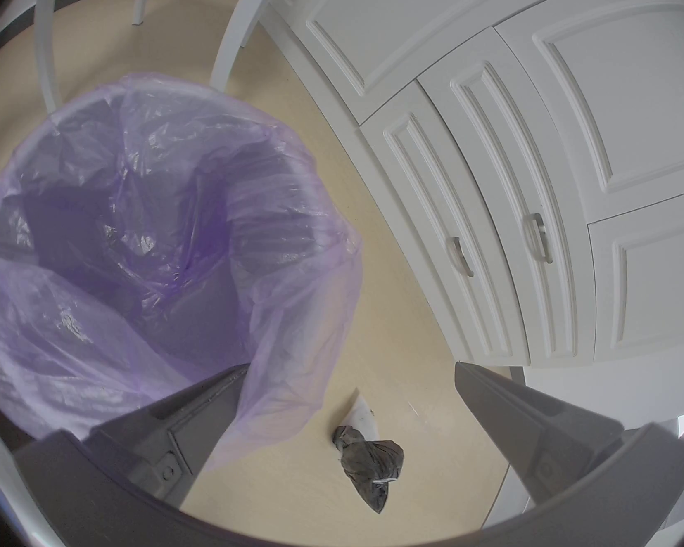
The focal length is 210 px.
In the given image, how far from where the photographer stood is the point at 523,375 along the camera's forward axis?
1.098 m

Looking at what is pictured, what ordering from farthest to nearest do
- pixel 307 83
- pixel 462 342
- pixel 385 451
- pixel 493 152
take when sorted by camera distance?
1. pixel 462 342
2. pixel 307 83
3. pixel 493 152
4. pixel 385 451

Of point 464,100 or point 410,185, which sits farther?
point 410,185

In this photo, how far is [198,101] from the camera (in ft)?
0.354

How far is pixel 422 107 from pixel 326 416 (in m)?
0.644

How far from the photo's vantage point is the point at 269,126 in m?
0.125

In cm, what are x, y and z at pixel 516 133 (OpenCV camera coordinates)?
(30.7, -24.5, 26.2)

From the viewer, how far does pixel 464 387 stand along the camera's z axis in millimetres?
81

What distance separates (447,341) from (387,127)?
0.662 metres

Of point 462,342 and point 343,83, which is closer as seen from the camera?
point 343,83

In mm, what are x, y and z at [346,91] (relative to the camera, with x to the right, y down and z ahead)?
(7, -442, 417)

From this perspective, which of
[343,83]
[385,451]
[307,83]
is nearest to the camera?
[385,451]

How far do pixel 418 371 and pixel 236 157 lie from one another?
2.067 ft

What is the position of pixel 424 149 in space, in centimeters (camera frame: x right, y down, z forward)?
(17.6, -26.5, 39.6)

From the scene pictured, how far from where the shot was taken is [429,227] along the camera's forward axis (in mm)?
490

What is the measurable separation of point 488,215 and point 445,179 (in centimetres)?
12.1

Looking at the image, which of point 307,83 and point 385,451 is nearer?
point 385,451

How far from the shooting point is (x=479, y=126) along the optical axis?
298 millimetres

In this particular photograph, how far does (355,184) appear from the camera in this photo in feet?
1.745

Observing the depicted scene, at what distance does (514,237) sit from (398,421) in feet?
1.703

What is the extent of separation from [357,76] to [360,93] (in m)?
0.042

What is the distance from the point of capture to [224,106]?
114mm

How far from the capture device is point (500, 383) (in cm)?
6.2
